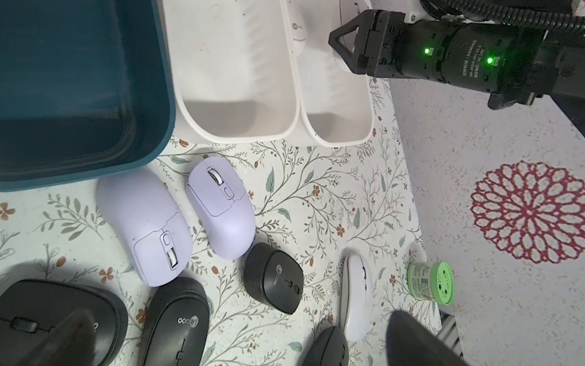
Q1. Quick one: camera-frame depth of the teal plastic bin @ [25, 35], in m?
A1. 0.221 m

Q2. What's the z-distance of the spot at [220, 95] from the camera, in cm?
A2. 35.5 cm

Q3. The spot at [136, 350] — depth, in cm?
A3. 27.2 cm

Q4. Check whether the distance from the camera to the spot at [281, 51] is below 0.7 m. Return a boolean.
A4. true

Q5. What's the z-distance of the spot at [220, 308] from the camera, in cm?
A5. 34.2 cm

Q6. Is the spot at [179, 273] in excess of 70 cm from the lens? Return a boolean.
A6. false

